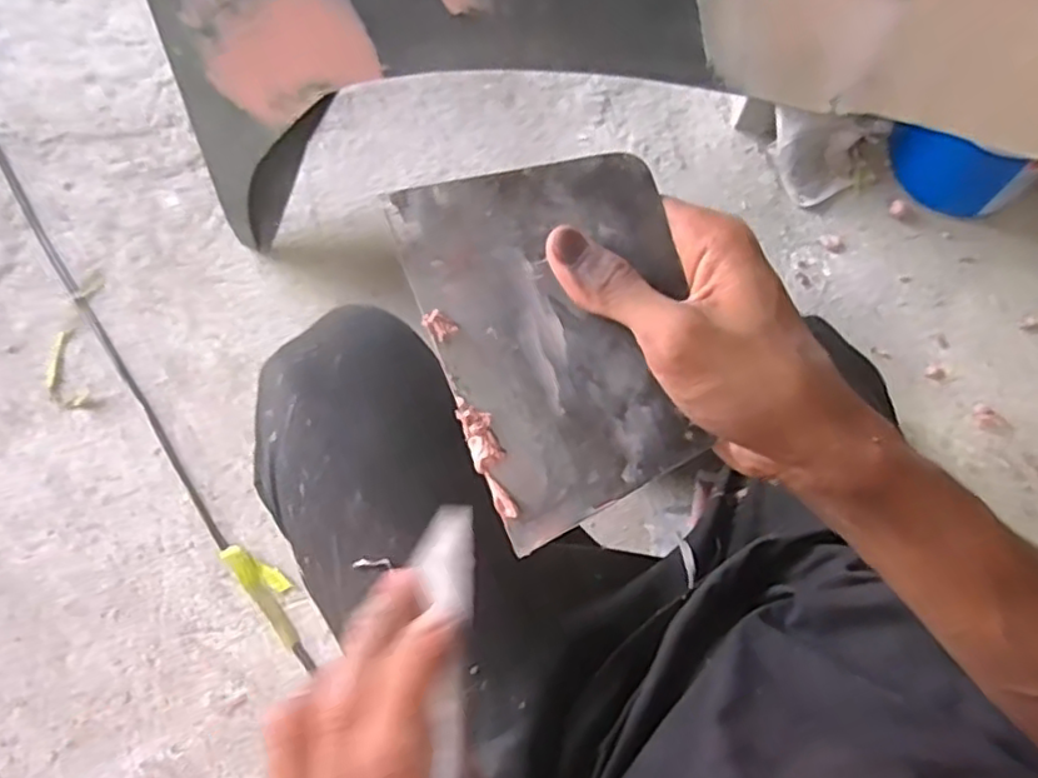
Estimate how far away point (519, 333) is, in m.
0.290
